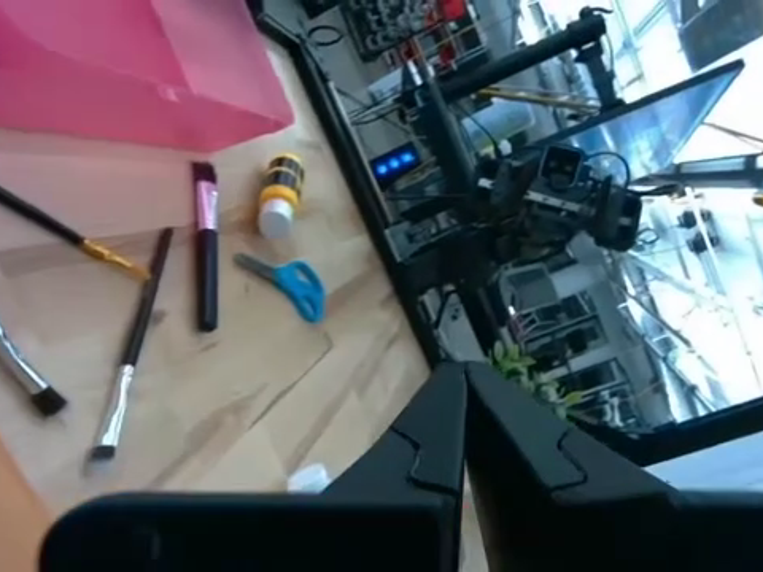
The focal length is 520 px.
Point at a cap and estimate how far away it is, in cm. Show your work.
Location: (275, 212)
Edges: (272, 239), (278, 200)
Span in pixels = √((278 - 272)² + (239 - 200)²) = 39 px
Actual span ≈ 3.2 cm
Distance = focal length · actual span / span in pixels = 520 · 3.2 / 39 = 42.7 cm
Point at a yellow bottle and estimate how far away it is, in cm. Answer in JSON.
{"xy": [286, 173], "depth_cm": 44.9}
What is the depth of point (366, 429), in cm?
47.2
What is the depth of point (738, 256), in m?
3.73
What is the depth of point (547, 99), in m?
1.29
